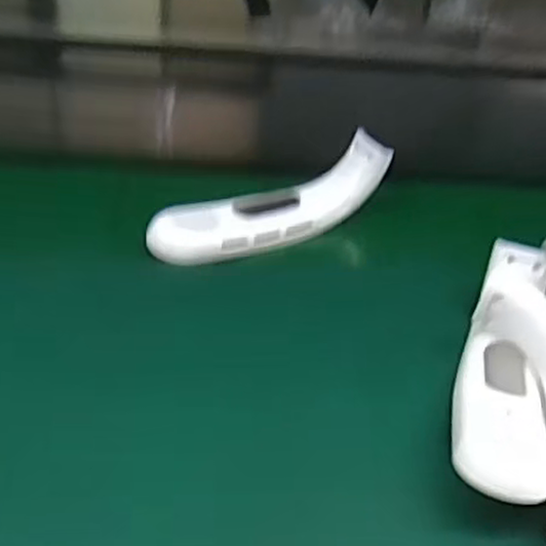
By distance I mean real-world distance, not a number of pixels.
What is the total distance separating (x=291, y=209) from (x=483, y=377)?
21.8 cm

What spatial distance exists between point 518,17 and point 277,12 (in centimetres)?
64.4

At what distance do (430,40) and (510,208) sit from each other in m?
1.438

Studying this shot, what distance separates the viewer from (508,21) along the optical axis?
1.942 meters

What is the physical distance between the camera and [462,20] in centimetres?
196.9

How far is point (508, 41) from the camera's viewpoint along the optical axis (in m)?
1.996

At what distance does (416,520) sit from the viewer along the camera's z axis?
39.4cm

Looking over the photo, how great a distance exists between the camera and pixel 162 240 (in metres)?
0.533

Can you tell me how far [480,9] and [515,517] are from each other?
5.959 feet

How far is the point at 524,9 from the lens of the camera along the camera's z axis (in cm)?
191.8

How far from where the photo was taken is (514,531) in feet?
1.246

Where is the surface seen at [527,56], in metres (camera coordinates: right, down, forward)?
(0.706, -0.601, 2.015)

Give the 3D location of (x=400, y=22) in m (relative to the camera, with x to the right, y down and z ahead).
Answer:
(0.351, -0.690, 1.992)

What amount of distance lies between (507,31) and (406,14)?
0.906 ft

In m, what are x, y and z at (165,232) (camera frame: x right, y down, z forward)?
(-0.078, -0.030, 0.534)

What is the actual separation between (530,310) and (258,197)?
23.9cm

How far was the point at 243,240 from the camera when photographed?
55.6 centimetres

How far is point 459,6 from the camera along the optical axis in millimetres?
1935
